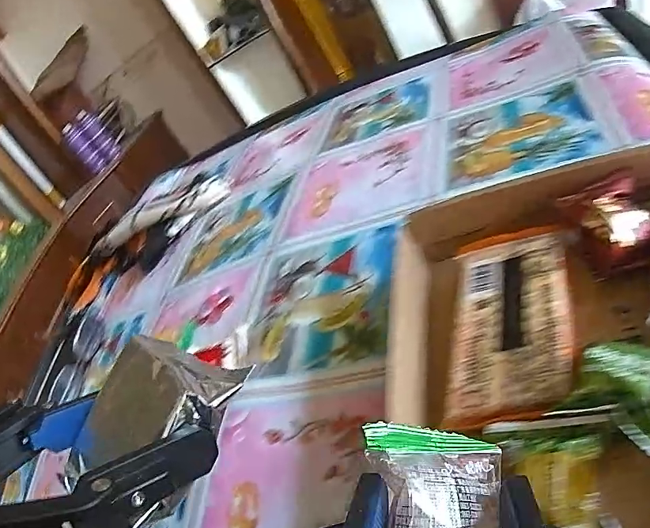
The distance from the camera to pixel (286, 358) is 32.7 centimetres.
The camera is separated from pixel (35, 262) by 133.6 centimetres.
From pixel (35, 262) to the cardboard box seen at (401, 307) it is 144.7 centimetres.
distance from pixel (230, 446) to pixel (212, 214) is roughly 35.1 centimetres
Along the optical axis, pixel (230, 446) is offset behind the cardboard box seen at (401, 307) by 4.5 centimetres.
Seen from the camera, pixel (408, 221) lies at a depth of 29.7 centimetres.
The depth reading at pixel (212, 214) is 59.2 centimetres.
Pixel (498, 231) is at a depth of 28.3 centimetres.
